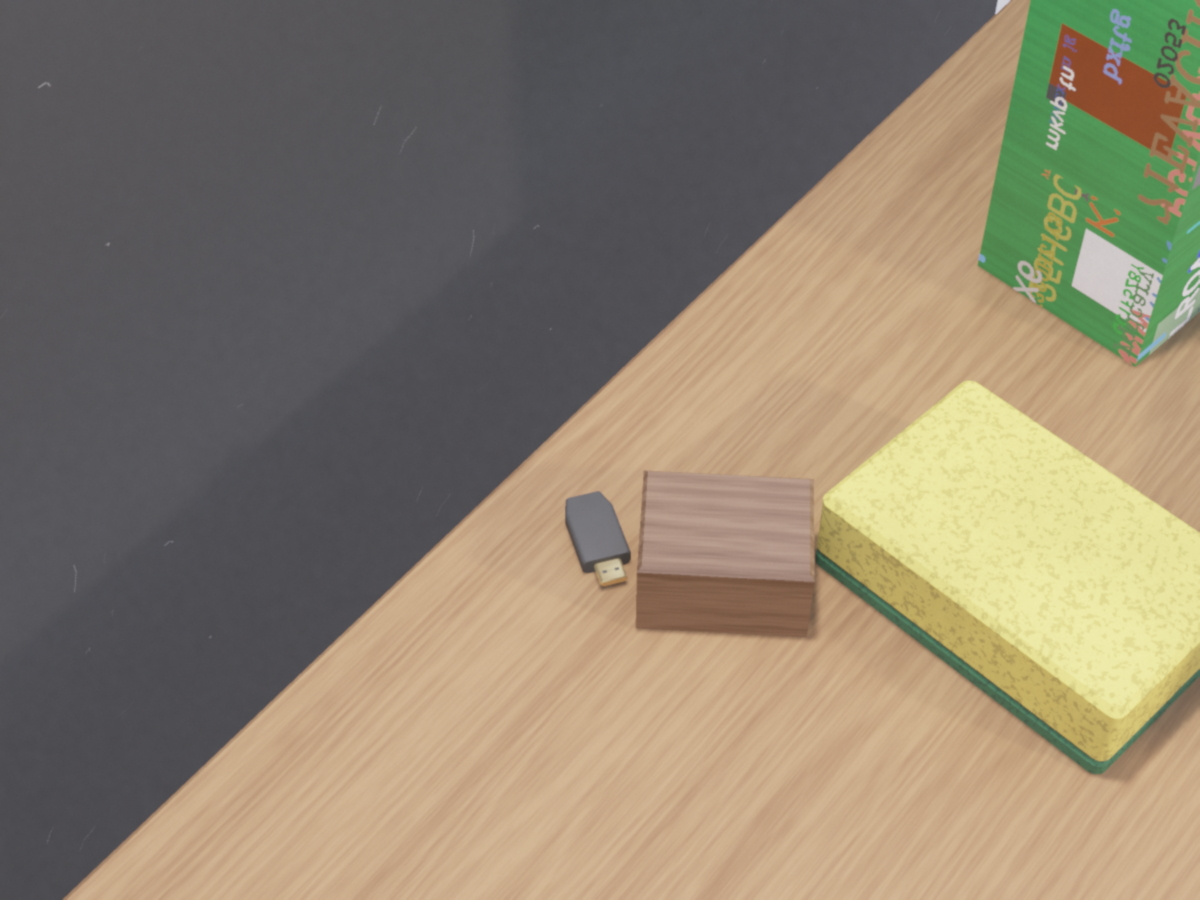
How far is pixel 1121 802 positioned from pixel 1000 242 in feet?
0.654

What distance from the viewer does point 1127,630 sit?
0.529 metres

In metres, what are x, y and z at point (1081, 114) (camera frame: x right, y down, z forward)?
(0.143, -0.099, 0.589)

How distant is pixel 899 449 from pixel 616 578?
0.293 ft

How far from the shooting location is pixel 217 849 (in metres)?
0.522

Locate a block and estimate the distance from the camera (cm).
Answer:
[725,554], 54.8 cm

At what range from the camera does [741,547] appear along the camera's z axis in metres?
0.550

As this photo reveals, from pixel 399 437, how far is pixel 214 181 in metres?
0.186

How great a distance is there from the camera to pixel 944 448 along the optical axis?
571 millimetres

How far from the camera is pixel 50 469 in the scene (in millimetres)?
600

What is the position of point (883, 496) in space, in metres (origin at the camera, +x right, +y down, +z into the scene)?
(0.080, 0.013, 0.559)

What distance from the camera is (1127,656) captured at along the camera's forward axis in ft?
1.719

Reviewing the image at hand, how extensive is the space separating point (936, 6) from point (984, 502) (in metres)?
0.497

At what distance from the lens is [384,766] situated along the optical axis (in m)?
0.538

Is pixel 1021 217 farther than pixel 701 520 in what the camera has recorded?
Yes

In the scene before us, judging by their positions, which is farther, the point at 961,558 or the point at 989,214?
the point at 989,214

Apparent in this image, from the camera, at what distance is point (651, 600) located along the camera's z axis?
55.5 centimetres

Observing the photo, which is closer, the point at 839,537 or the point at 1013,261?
the point at 839,537
